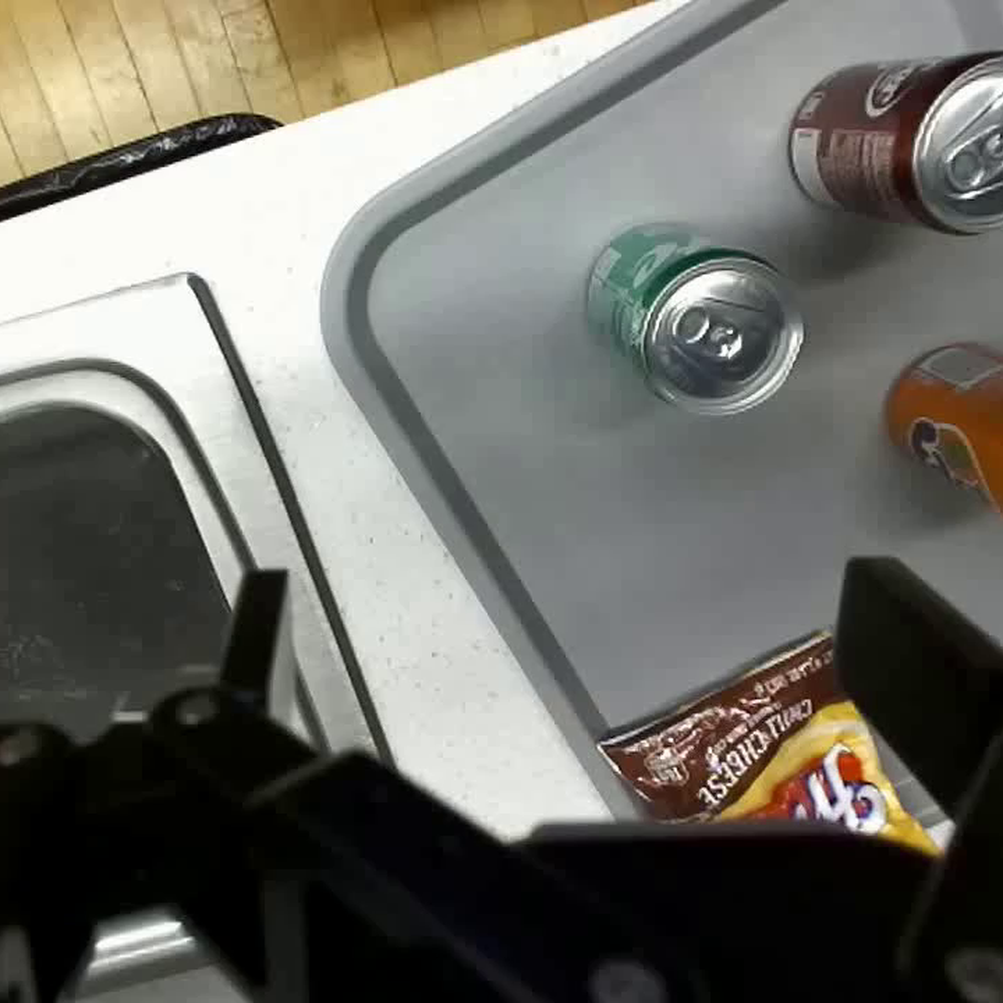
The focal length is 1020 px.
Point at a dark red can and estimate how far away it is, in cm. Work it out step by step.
Pixel: (938, 141)
Opposite edges: (929, 58), (946, 230)
Apparent size = sqrt((946 - 929)^2 + (230 - 58)^2) = 173 px
Actual size ≈ 5.6 cm
Distance = focal length * actual size / apparent size = 1020 * 5.6 / 173 = 33.0 cm
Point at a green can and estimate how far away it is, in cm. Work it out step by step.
Pixel: (690, 301)
Opposite edges: (661, 396), (720, 247)
Apparent size = sqrt((720 - 661)^2 + (396 - 247)^2) = 160 px
Actual size ≈ 5.2 cm
Distance = focal length * actual size / apparent size = 1020 * 5.2 / 160 = 33.1 cm
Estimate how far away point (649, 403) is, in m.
0.46
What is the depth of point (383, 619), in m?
0.50
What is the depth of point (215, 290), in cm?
44.1
